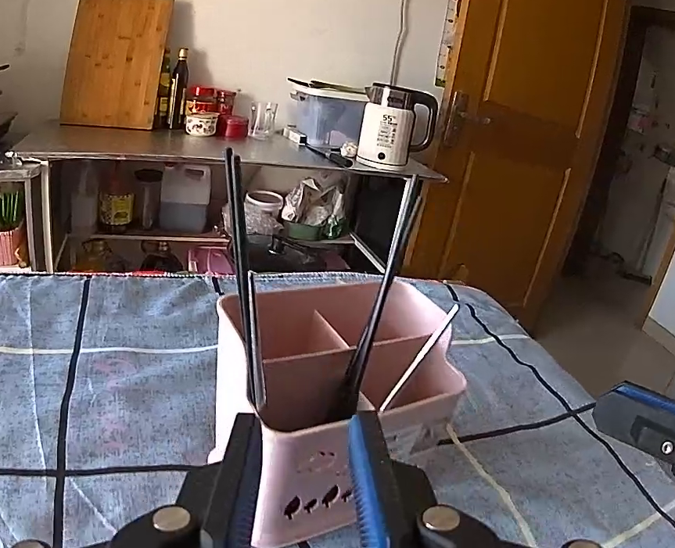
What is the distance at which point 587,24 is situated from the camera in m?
1.432

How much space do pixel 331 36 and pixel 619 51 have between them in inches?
45.23

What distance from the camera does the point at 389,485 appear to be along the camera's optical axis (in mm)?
89

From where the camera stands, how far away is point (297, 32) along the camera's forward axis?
1.476 m

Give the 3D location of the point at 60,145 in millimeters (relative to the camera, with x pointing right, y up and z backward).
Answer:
(-686, 334, -1036)

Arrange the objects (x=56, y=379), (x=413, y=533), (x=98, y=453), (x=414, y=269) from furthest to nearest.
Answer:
1. (x=414, y=269)
2. (x=56, y=379)
3. (x=98, y=453)
4. (x=413, y=533)

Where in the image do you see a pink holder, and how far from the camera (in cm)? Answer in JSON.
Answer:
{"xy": [342, 384], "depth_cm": 29.3}

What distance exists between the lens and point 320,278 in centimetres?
63.5

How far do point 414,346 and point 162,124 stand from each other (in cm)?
135.0

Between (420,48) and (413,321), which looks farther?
(420,48)

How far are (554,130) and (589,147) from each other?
0.760 ft

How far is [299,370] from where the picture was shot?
275 millimetres

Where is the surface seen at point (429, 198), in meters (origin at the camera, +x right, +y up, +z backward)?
(0.300, 0.246, -1.530)

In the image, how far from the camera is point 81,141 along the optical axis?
110.6 centimetres

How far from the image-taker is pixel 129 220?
1.437 metres

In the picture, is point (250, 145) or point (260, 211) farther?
point (260, 211)

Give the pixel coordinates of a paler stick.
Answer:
(425,352)

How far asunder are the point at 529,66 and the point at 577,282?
2000 mm

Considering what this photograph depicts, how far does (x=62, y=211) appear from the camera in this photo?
127.7 cm
